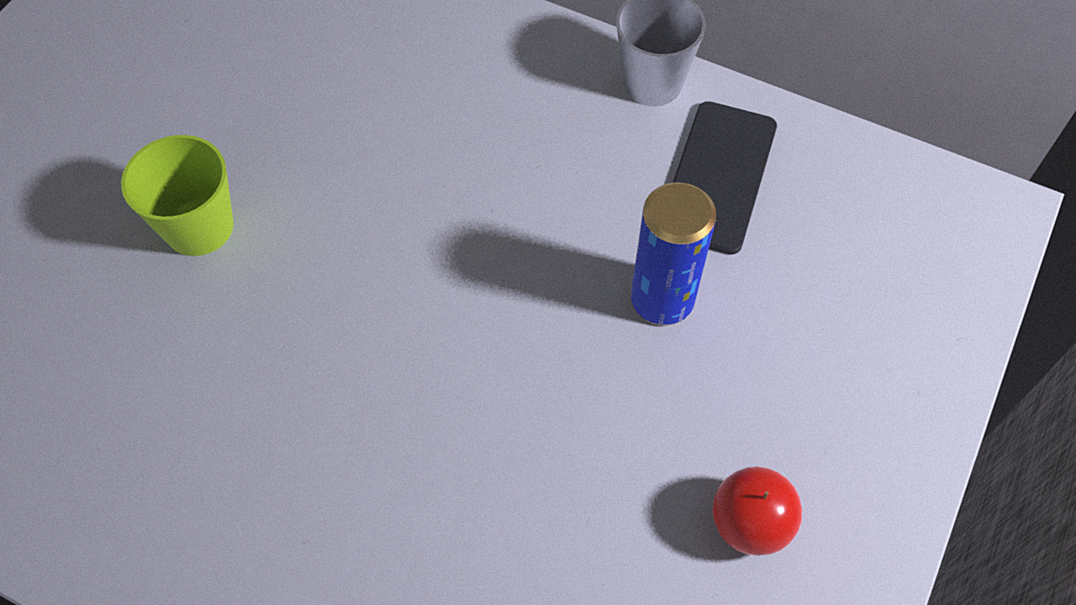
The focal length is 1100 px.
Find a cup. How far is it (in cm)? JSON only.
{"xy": [661, 37], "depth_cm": 100.6}
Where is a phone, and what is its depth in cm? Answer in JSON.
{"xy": [727, 166], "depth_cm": 96.5}
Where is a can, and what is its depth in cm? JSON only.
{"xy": [672, 252], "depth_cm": 79.5}
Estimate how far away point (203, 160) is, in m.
0.915
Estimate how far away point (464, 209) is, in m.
0.954
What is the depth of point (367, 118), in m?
1.003
